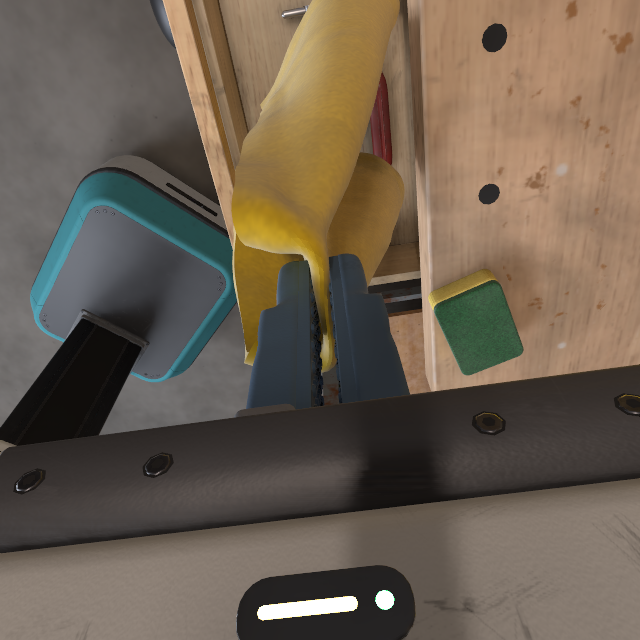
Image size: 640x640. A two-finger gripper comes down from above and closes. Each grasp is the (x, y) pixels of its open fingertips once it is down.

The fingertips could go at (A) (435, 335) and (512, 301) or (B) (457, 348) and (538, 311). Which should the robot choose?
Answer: A

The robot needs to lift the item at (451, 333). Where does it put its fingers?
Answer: [[432, 335], [515, 301]]

